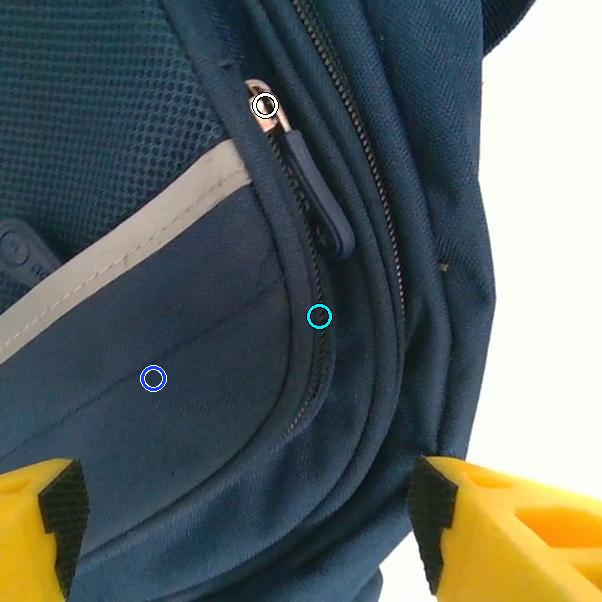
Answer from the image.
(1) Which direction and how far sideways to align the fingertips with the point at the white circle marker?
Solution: 3mm to the right.
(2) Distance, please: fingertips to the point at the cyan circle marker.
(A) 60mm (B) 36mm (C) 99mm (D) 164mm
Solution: B
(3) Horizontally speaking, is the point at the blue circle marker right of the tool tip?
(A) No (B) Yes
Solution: A
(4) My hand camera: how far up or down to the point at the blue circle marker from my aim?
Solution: 7mm up.
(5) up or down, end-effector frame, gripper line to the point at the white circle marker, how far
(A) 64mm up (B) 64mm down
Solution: A
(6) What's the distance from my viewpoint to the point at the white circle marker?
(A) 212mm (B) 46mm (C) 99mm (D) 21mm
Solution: C
